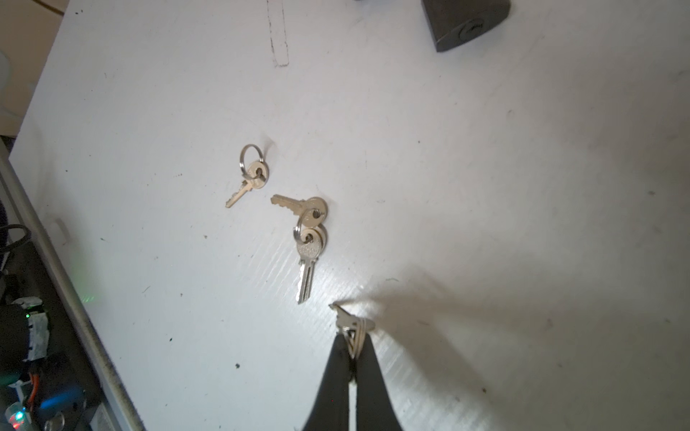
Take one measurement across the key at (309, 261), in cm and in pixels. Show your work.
Real size ≈ 3.6 cm
Edge pixels: (309, 228), (310, 295)
Size in pixels = √((310 - 309)² + (295 - 228)²) = 67 px
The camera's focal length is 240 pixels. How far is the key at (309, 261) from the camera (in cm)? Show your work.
Depth = focal length · real size / size in pixels = 240 · 3.6 / 67 = 12.9 cm
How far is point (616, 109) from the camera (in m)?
0.095
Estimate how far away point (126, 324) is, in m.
0.194
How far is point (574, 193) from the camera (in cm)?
9.8
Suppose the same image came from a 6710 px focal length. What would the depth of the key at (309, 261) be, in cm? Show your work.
Depth = focal length · real size / size in pixels = 6710 · 3.6 / 67 = 360.5 cm
